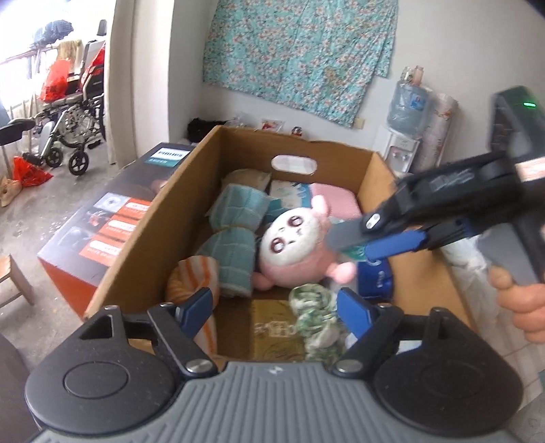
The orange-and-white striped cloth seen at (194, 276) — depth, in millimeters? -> approximately 256 millimeters
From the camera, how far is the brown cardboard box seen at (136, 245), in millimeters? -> approximately 192 millimeters
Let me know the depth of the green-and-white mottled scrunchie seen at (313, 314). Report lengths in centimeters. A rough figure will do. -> approximately 23 centimeters
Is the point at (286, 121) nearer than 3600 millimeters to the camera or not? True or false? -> true
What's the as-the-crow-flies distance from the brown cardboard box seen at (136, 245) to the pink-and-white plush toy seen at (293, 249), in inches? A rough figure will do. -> approximately 6 inches
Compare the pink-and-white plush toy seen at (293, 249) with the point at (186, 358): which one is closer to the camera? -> the point at (186, 358)
